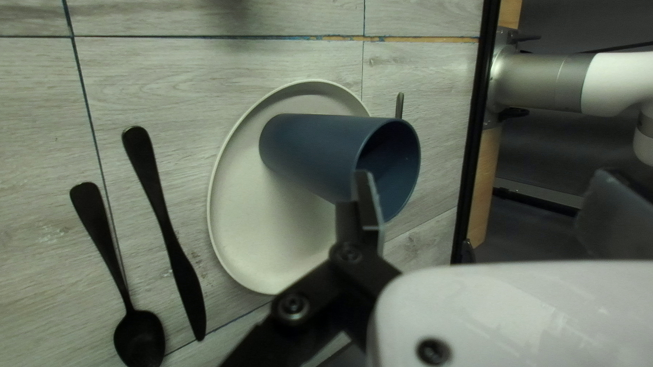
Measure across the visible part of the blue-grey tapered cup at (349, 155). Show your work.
Physical size ~ 15.9 cm
Edges: (264, 126), (416, 178)
Apparent size = sqrt((416 - 264)**2 + (178 - 126)**2) = 161 px
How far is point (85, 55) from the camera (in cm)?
27.0
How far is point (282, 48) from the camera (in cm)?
37.9
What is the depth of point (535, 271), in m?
0.083
